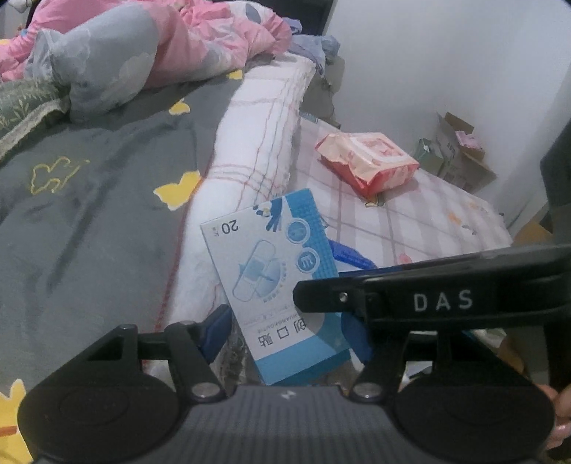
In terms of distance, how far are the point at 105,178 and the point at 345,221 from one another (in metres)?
0.28

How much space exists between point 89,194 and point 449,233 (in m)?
0.49

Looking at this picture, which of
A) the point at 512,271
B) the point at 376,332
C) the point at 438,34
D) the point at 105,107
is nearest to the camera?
the point at 512,271

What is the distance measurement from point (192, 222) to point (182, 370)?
0.14 meters

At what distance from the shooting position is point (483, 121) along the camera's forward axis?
141.8 cm

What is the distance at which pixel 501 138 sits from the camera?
4.094 feet

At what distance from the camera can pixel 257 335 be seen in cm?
13.5

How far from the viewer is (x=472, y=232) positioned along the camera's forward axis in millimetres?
430

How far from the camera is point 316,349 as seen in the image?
138 mm

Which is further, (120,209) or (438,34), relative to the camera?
(438,34)

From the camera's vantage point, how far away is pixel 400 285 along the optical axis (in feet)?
0.27

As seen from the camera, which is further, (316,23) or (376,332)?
(316,23)

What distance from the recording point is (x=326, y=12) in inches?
49.94

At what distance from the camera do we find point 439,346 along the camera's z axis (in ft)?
0.24

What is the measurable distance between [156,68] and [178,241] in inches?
15.62

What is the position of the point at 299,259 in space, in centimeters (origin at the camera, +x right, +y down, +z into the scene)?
(0.7, 1.5, 14.6)

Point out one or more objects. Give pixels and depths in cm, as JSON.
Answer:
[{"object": "grey quilt", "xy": [90, 200], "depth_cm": 18.9}, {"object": "rolled white towel", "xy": [255, 142], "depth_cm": 29.4}, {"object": "checked sheet", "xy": [432, 215], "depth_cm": 42.0}, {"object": "pink-red wipes pack", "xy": [370, 159], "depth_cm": 38.0}]

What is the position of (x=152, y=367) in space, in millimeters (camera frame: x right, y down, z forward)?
(-68, 68, 116)
